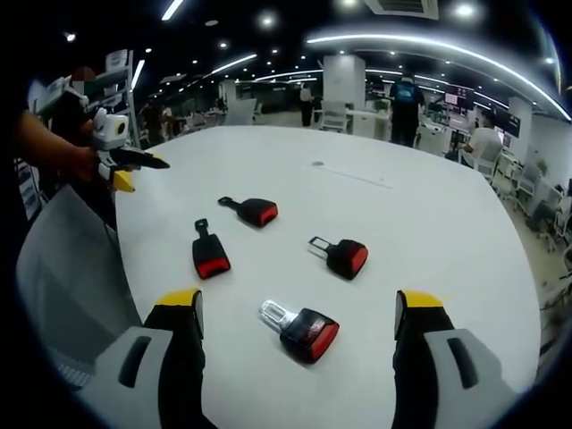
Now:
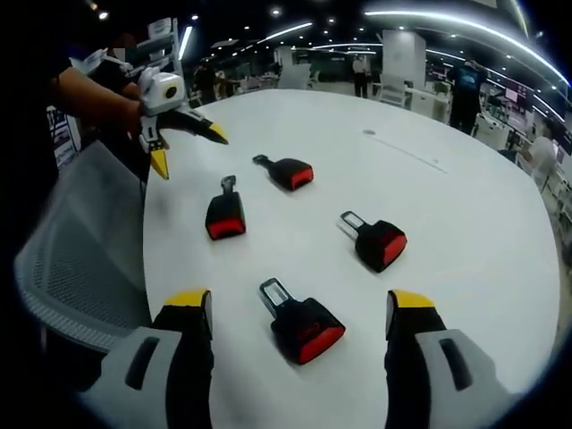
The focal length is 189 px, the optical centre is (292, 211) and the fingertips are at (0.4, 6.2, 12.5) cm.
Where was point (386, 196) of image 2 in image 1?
[341, 219]
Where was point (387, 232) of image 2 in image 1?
[351, 248]
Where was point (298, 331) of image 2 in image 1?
[302, 336]
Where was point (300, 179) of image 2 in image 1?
[267, 215]
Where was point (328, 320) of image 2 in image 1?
[324, 321]
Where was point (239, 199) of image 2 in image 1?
[217, 240]
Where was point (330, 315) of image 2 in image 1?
[324, 317]
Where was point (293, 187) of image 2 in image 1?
[262, 223]
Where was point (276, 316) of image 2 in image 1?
[280, 330]
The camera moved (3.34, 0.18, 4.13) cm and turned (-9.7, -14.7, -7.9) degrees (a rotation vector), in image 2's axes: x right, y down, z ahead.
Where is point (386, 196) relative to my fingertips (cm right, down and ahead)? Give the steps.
Match in image 1: (341, 219)
Lens distortion: too large to triangulate
Estimated depth ≈ 27.9 cm
Right of the camera ≈ 15.3 cm
Down from the camera ≈ -2.4 cm
From the fingertips = (right, down, depth) - fingertips = (15.3, -2.4, 27.9) - (0.4, 6.2, 12.5) = (14.9, -8.6, 15.4) cm
Is that point where the fingertips would close? no
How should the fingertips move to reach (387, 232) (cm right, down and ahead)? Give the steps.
Match in image 1: (351, 248)
Lens distortion: too large to triangulate
Estimated depth ≈ 18.9 cm
Right of the camera ≈ 10.5 cm
Down from the camera ≈ 2.4 cm
From the fingertips = (right, down, depth) - fingertips = (10.5, 2.4, 18.9) - (0.4, 6.2, 12.5) = (10.1, -3.8, 6.4) cm
Is that point where the fingertips would close? no
